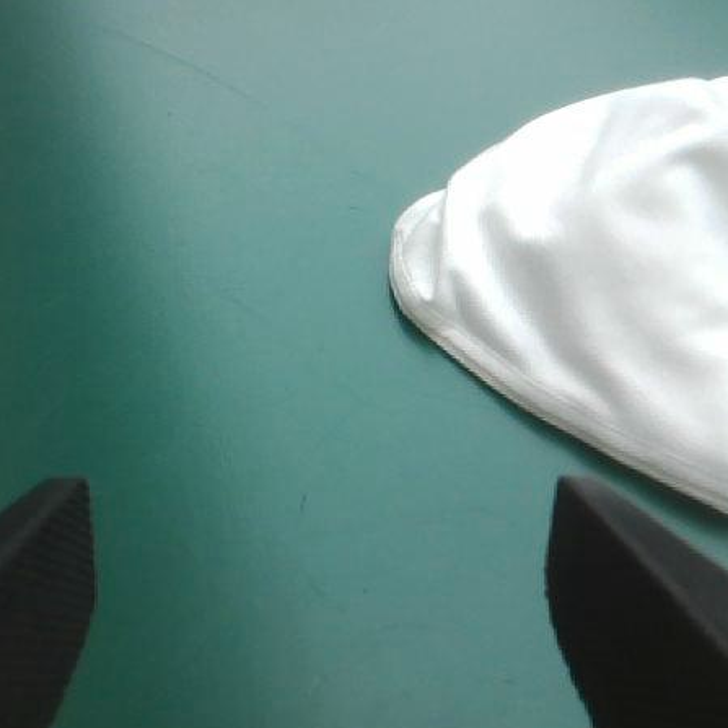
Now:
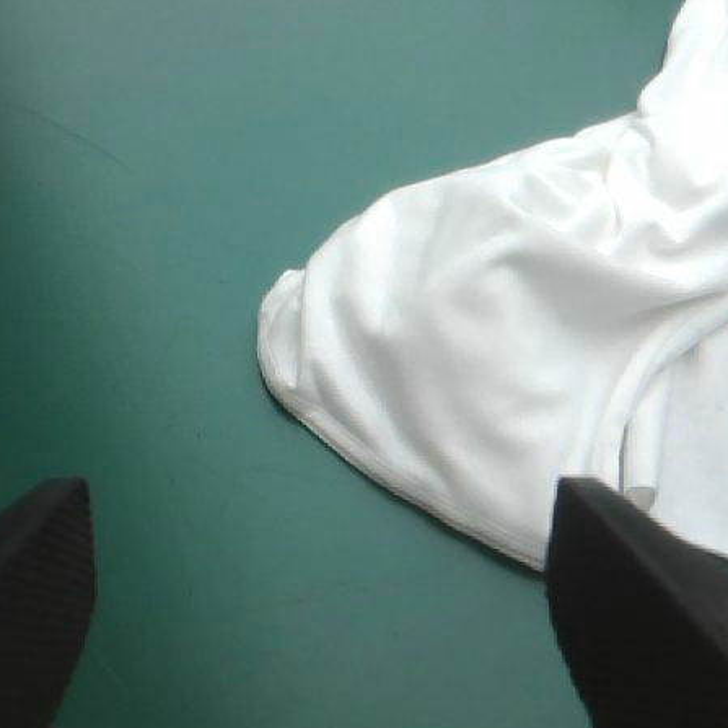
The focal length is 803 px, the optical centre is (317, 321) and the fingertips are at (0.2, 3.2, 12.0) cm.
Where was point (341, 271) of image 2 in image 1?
[488, 182]
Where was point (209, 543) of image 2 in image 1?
[324, 453]
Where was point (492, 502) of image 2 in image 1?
[668, 425]
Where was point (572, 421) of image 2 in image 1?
out of view
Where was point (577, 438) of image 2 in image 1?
out of view
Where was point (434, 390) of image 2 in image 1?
[595, 297]
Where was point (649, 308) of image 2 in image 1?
out of view
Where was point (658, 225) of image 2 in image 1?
out of view
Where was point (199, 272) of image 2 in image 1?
[329, 200]
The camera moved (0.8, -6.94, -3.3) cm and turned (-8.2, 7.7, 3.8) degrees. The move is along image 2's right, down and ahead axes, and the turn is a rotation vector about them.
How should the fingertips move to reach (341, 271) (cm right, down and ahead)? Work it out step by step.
In image 1: (488, 182)
Lens distortion: small
Corrected for the turn = (488, 182) rotated by (8.2, -7.7, -3.8) degrees = (368, 56)
Parallax in y = 56 - 271 = -215 px
Pixels from centre = 56 - 321 = -265 px
Depth = (focal length * move down - pixels from centre * move ahead) / parallax = (803 * (-6.94) - (-265) * (-3.3)) / (-215) = (-5572.82 - 874.5) / (-215) = -6447.32 / (-215) = 30.0 cm
Right of the camera = (x - centre x) * depth / focal length = (341 - 317) * 30.0 / 803 = 0.9 cm
Down from the camera = (y - centre y) * depth / focal length = (271 - 321) * 30.0 / 803 = -1.9 cm
Offset = (right, down, depth) - fingertips = (0.9, -1.9, 30.0) - (0.2, 3.2, 12.0) = (0.7, -5.1, 18.0) cm
Would closing now pinch that exact spot? no
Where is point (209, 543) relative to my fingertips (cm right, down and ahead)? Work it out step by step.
In image 1: (324, 453)
Lens distortion: small
Corrected for the turn = (324, 453) rotated by (8.2, -7.7, -3.8) degrees = (221, 340)
Parallax in y = 340 - 543 = -203 px
Pixels from centre = 340 - 321 = 19 px
Depth = (focal length * move down - pixels from centre * move ahead) / parallax = (803 * (-6.94) - 19 * (-3.3)) / (-203) = (-5572.82 - (-62.7)) / (-203) = -5510.12 / (-203) = 27.1 cm
Right of the camera = (x - centre x) * depth / focal length = (209 - 317) * 27.1 / 803 = -3.6 cm
Down from the camera = (y - centre y) * depth / focal length = (543 - 321) * 27.1 / 803 = 7.5 cm
Offset = (right, down, depth) - fingertips = (-3.6, 7.5, 27.1) - (0.2, 3.2, 12.0) = (-3.8, 4.3, 15.1) cm
Would closing now pinch that exact spot? no
